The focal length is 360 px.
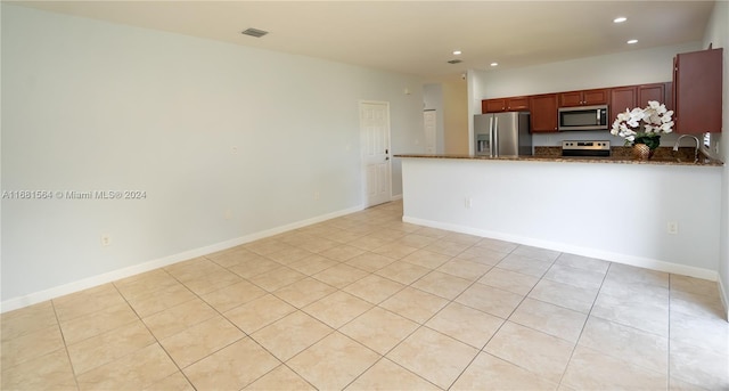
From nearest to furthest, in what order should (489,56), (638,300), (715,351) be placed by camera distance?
(715,351), (638,300), (489,56)

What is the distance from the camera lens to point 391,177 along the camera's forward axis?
7.07 m

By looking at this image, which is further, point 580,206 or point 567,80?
point 567,80

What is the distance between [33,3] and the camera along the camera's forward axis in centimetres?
299

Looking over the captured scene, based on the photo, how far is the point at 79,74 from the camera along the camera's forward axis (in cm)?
335

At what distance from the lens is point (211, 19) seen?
3.56 meters

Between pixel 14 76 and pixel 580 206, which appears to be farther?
pixel 580 206

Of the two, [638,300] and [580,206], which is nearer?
[638,300]

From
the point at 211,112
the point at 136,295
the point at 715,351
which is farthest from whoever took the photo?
the point at 211,112

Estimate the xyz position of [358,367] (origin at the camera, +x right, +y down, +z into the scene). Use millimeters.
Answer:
(-37, 1008, 2090)

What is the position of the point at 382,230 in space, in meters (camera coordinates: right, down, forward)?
(0.25, 0.50, 5.02)

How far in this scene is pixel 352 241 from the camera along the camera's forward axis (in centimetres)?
462

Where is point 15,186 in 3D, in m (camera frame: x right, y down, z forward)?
(-3.03, -0.08, 3.10)

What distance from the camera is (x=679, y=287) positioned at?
2945mm

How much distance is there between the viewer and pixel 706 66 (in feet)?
9.48

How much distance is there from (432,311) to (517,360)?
73cm

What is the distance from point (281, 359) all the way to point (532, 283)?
221 cm

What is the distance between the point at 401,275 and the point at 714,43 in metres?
3.80

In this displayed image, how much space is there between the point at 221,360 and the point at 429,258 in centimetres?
231

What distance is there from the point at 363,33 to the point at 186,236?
3.17m

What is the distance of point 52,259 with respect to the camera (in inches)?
130

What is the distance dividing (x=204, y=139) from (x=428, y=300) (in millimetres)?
3195

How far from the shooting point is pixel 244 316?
277cm
